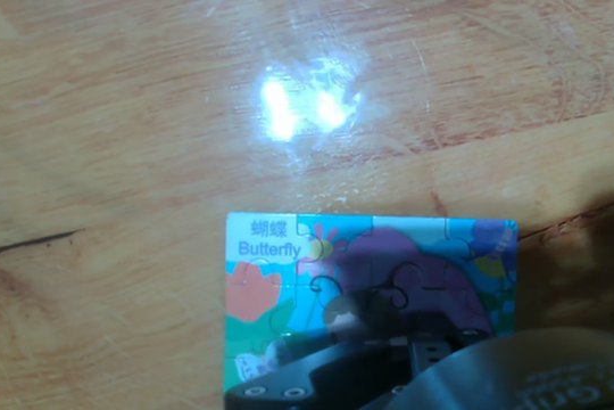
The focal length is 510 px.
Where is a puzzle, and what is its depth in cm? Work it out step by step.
Location: (330, 273)
Edge pixels: (227, 301), (513, 304)
Size in the image = √((513 − 227)² + (304 − 301)²) = 286 px
Real size ≈ 12.0 cm
Depth = focal length × real size / size in the image = 510 × 12.0 / 286 = 21.4 cm
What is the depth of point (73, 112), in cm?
21.1
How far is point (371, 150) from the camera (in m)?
0.21
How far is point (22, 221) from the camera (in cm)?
21.3
